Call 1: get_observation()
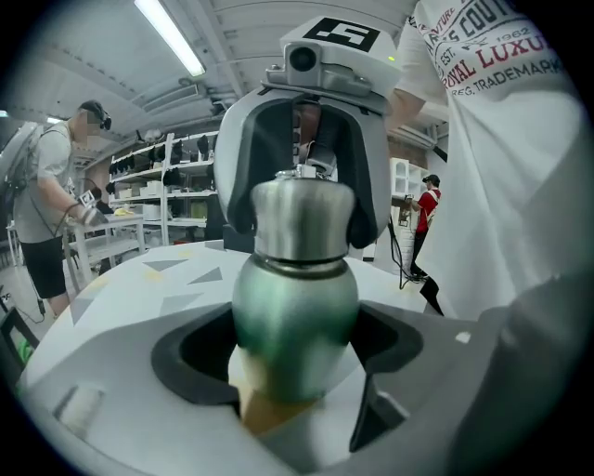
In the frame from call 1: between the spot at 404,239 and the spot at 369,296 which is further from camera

the spot at 404,239

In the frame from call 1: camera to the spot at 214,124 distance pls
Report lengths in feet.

approx. 7.1 feet

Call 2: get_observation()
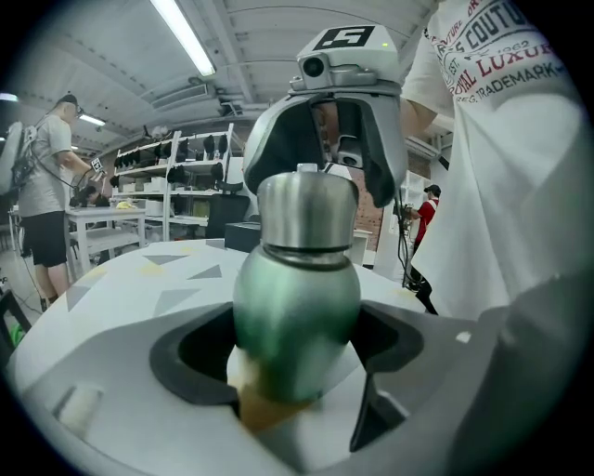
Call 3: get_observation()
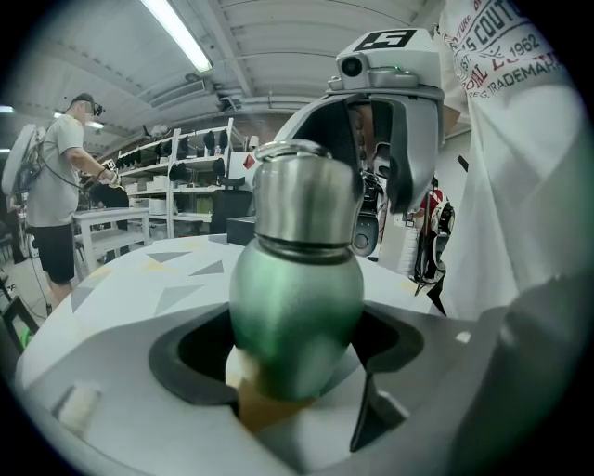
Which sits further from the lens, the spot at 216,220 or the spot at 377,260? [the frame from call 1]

the spot at 377,260

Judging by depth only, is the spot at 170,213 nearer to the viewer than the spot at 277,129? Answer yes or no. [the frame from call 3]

yes

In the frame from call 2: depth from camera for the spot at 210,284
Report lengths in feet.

approx. 0.7 feet

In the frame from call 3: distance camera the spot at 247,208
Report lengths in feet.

approx. 5.6 feet

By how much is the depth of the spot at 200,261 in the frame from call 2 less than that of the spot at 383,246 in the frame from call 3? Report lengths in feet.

7.0 feet

